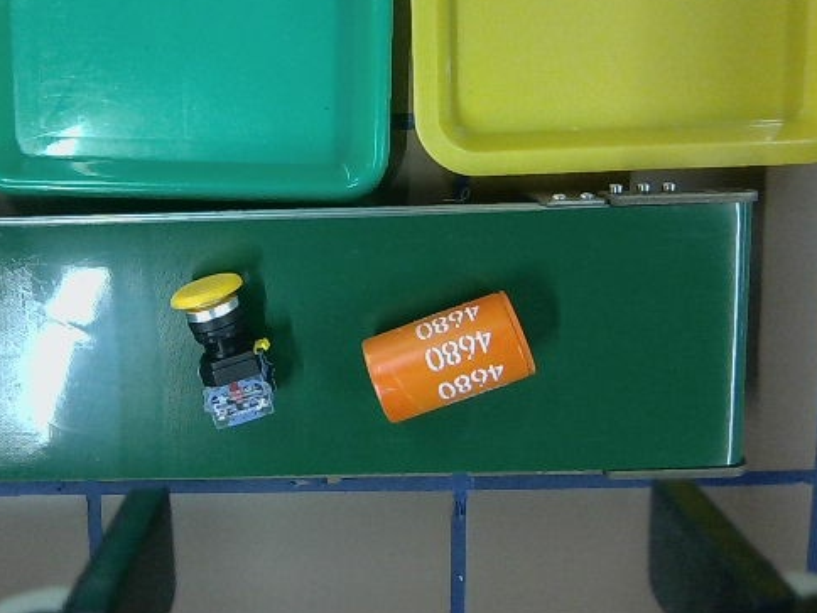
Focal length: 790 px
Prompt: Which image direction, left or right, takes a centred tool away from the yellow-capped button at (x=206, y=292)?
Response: Right.

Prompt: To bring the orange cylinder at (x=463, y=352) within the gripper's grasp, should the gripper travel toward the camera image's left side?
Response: No.

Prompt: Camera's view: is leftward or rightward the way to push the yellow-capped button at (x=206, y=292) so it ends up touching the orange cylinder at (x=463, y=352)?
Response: Rightward.

